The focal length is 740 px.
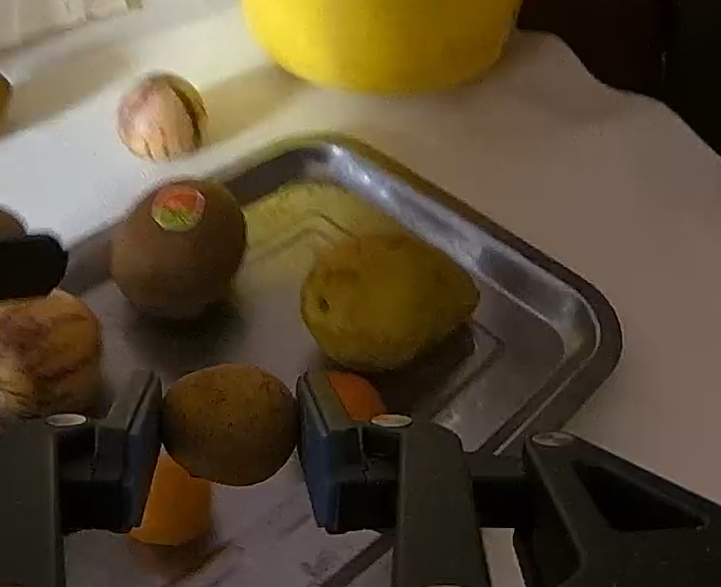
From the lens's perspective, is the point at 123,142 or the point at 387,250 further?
the point at 123,142

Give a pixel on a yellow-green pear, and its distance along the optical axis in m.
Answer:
[385,299], 0.264 m

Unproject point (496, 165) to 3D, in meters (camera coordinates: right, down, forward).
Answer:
(0.074, -0.067, 0.395)

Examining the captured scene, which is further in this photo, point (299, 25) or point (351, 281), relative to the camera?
point (299, 25)

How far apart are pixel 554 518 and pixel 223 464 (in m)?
0.059

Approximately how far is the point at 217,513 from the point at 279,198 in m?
0.171

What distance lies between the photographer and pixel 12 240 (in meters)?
0.170

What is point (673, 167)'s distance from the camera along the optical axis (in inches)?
15.85

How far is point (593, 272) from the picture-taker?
0.345 meters

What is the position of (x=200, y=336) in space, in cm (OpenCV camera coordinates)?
(-6.6, 1.8, 30.6)

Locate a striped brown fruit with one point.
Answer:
(29,349)

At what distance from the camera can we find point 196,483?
0.752 feet

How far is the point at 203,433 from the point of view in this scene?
0.119 metres

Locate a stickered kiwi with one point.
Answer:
(178, 246)

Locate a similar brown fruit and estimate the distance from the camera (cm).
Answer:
(228, 424), 12.0 cm

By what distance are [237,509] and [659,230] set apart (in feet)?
0.830

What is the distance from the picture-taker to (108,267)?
1.053ft

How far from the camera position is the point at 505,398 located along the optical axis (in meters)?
0.291

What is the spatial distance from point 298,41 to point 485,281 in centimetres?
17.0

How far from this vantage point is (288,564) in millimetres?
240

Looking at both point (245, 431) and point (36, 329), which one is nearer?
point (245, 431)
